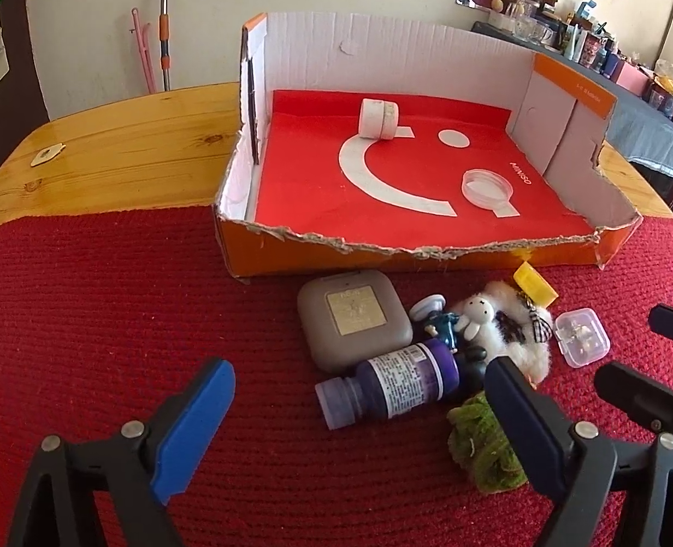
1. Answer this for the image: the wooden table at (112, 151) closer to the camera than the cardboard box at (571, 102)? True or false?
false
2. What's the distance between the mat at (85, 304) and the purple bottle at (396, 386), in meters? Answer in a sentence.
The straight-line distance between the mat at (85, 304) and the purple bottle at (396, 386) is 0.184 meters.
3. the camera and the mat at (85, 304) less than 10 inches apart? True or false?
true
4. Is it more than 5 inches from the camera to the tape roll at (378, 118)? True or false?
true
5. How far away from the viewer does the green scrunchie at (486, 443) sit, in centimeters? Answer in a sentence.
The green scrunchie at (486, 443) lies at roughly 11.1 centimeters from the camera.
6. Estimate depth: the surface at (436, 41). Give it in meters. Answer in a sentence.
From the lens, the surface at (436, 41) is about 0.255 meters away.
